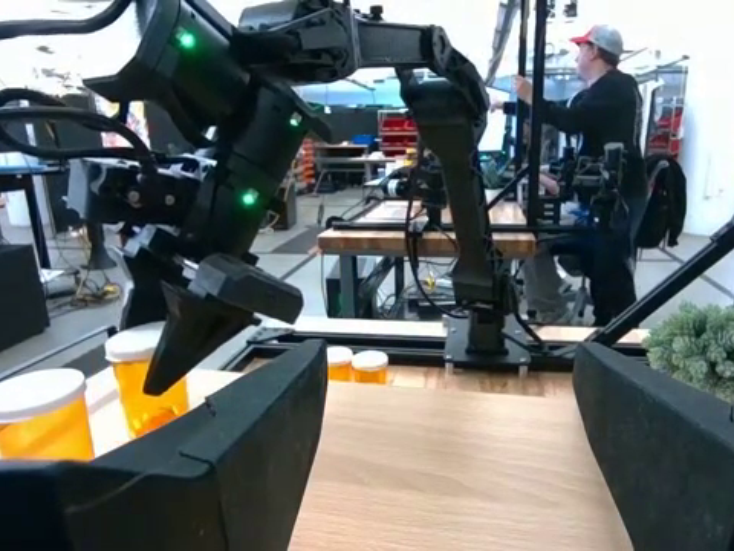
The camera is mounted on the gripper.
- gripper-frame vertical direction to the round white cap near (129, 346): down
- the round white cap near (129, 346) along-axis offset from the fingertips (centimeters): 17.7
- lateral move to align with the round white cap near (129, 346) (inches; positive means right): -7.5
